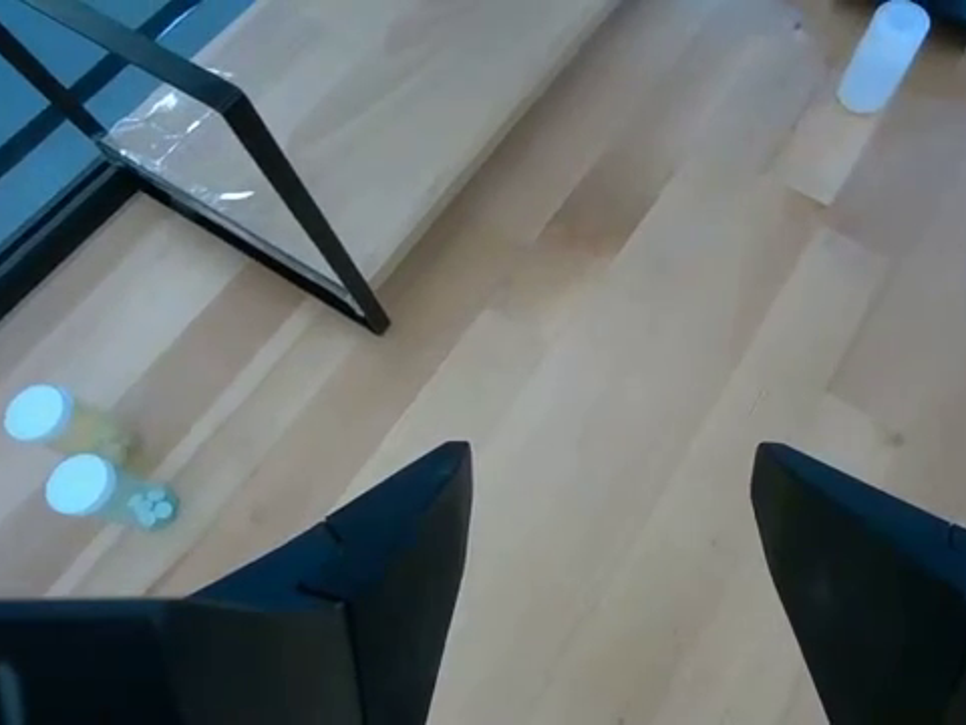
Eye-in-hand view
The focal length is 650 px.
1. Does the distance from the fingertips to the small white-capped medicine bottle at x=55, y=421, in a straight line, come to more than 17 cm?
Yes
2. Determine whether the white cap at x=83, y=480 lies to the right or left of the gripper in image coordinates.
Left
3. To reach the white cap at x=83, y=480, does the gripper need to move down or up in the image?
Down
